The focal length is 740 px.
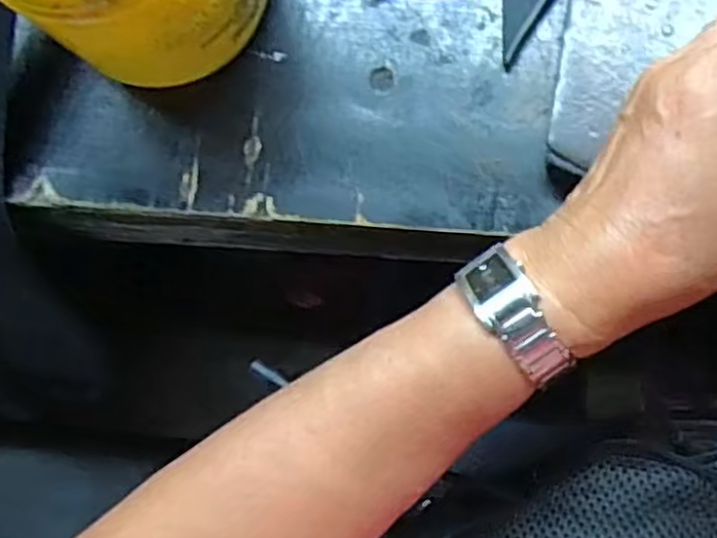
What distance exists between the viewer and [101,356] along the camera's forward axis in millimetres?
1175

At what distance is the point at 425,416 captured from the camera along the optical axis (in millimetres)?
265

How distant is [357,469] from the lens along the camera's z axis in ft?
0.88

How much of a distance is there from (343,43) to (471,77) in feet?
0.20

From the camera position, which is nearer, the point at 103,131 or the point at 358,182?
the point at 358,182

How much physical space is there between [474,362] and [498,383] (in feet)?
0.04

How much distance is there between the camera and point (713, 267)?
8.89 inches

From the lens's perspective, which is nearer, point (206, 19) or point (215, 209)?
point (206, 19)

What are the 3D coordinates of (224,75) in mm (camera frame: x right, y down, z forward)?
(-56, -86, 350)

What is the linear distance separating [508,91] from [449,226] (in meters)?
0.07

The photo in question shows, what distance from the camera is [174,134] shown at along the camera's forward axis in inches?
14.11

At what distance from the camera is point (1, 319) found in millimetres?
1084

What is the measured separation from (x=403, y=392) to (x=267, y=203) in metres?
0.12

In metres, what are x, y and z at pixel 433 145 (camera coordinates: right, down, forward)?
(0.035, -0.055, 0.329)

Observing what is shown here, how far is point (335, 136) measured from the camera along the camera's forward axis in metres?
0.34

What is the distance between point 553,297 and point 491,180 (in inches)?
3.75

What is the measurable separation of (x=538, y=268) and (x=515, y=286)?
12 mm

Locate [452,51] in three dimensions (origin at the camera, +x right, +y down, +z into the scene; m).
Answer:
(0.044, -0.098, 0.333)

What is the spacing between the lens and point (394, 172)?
33.2 cm

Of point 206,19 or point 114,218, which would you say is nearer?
point 206,19

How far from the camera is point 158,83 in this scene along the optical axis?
0.34 metres
